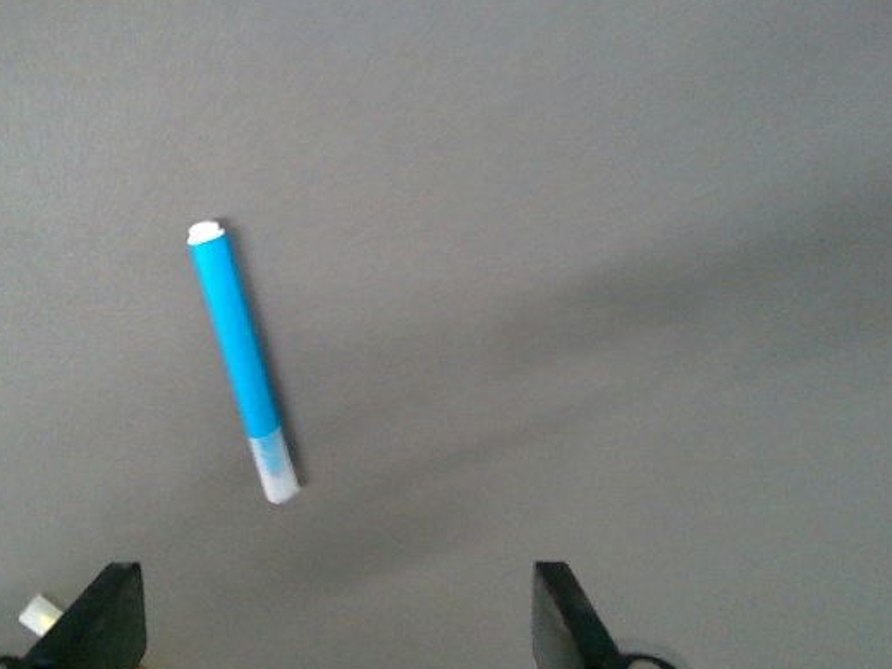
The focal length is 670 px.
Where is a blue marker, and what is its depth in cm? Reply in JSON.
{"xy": [210, 245], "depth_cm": 27.1}
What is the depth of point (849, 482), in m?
0.290
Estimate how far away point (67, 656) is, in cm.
11.5
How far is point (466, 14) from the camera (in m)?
0.239
